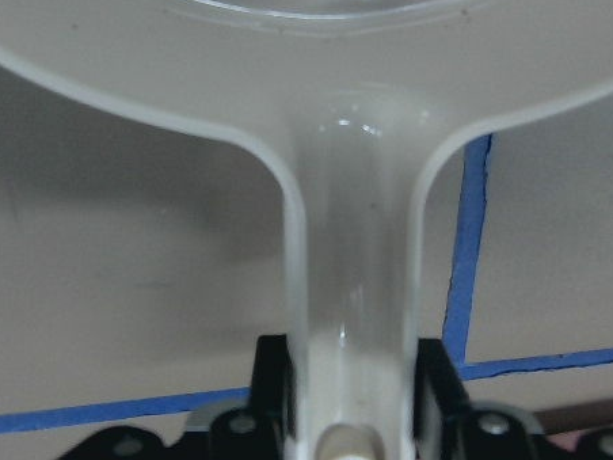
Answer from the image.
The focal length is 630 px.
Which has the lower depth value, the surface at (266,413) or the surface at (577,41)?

the surface at (266,413)

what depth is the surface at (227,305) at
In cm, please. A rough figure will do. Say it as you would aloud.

twenty-two centimetres

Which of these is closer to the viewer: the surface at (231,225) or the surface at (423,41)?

the surface at (423,41)

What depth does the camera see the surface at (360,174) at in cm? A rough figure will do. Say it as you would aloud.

fourteen centimetres

